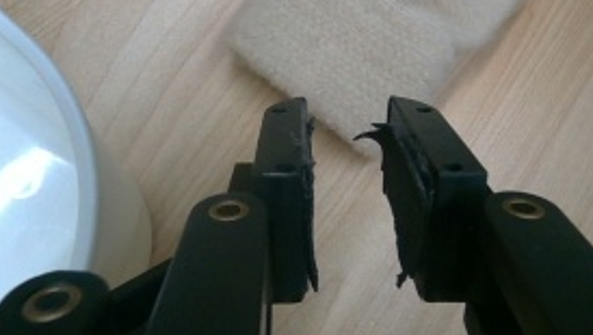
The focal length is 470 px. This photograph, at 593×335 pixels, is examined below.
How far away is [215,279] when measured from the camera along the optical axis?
0.205ft

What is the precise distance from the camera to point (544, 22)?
196mm

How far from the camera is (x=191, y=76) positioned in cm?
17.3

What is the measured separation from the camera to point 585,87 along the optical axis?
0.19 metres

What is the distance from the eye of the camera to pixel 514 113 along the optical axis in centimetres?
18.6

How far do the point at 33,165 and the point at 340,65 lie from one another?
0.11 metres

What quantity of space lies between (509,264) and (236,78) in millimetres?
130

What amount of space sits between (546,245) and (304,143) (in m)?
0.05

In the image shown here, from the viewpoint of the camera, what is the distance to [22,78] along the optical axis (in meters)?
0.16

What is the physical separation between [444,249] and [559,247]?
20mm

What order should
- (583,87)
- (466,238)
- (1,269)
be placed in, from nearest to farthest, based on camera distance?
1. (466,238)
2. (1,269)
3. (583,87)

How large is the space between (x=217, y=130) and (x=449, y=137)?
10.0 centimetres

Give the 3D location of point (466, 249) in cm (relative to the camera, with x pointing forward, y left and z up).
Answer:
(8.1, -3.0, -1.4)

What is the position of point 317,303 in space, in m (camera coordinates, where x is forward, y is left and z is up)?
(0.163, -0.007, -0.047)

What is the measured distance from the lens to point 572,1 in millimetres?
200

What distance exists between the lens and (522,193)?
0.08 metres

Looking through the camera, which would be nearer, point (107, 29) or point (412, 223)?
point (412, 223)

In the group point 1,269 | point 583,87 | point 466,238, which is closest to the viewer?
point 466,238

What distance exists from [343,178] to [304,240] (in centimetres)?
8.8

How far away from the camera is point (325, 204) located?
17.0 centimetres

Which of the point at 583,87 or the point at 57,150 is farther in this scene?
the point at 583,87

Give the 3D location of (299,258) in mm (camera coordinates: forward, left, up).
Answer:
(86, -1, -16)
